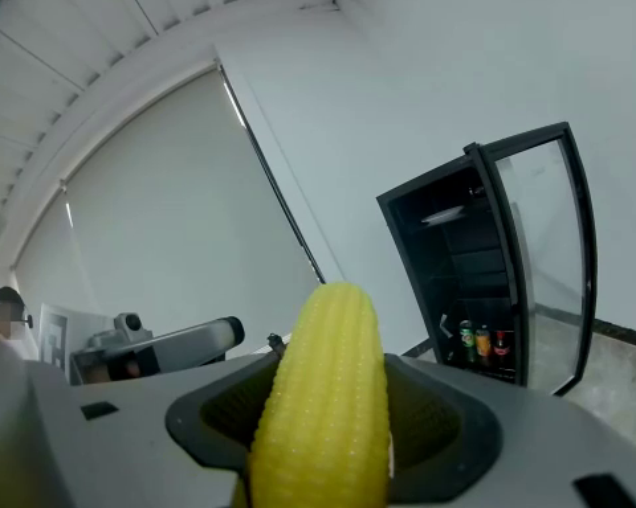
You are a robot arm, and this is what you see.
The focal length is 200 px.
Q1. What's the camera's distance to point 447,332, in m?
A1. about 0.724 m

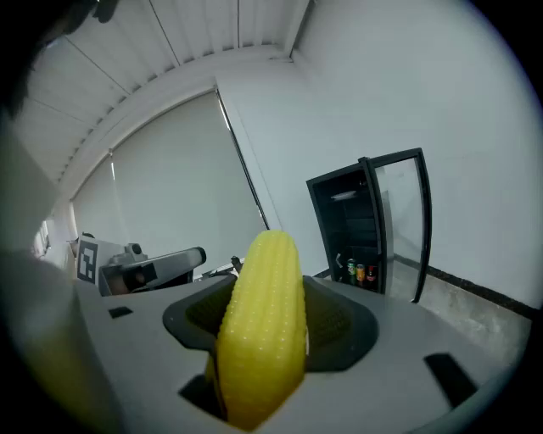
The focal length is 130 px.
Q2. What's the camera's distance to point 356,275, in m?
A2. about 0.822 m

